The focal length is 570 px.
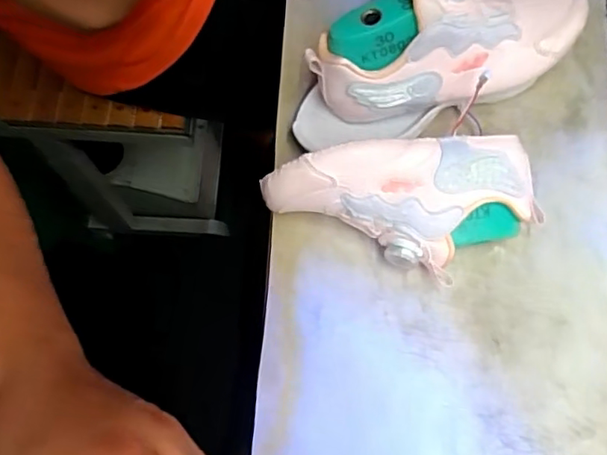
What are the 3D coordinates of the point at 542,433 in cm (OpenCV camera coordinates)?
(16.0, 13.9, 39.0)

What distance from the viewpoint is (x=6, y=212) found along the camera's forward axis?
0.340 m

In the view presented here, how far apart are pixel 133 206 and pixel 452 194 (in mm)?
782

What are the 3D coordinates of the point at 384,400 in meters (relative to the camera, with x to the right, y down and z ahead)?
(0.056, 0.121, 0.399)

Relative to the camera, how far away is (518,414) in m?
0.394

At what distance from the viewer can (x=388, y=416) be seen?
1.297 feet

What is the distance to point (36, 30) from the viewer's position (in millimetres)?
606

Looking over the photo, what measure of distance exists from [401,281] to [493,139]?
119mm

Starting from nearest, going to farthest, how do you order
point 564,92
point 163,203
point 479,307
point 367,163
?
point 367,163 < point 479,307 < point 564,92 < point 163,203

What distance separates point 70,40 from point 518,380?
1.824ft

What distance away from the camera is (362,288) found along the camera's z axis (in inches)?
16.65

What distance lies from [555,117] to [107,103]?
0.546 meters

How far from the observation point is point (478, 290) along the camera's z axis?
0.424m

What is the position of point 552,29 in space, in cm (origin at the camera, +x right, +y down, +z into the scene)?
(17.7, -14.2, 41.5)

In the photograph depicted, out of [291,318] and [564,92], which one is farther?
[564,92]

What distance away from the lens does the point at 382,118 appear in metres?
0.445

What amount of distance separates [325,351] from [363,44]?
0.219 m

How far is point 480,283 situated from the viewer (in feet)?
1.393

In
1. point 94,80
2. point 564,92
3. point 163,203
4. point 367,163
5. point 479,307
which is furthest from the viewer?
point 163,203

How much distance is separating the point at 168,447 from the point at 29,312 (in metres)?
0.112

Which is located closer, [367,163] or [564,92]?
[367,163]

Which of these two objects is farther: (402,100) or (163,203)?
(163,203)

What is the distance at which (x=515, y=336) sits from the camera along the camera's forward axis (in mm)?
413
